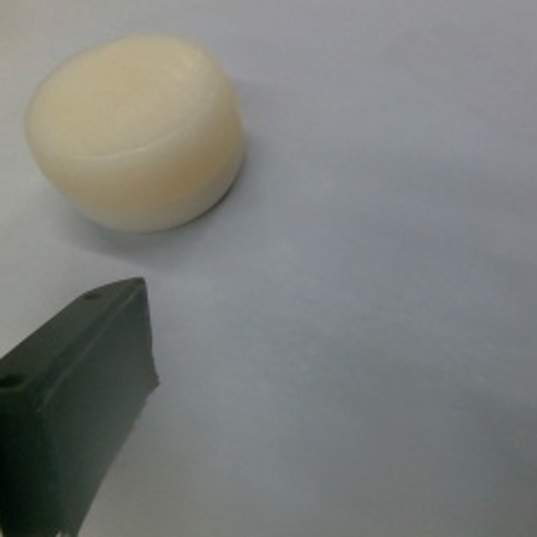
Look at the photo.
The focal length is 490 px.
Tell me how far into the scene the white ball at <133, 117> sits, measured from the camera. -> Approximately 5.7 in.
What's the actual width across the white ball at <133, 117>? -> Something like 2.5 in.
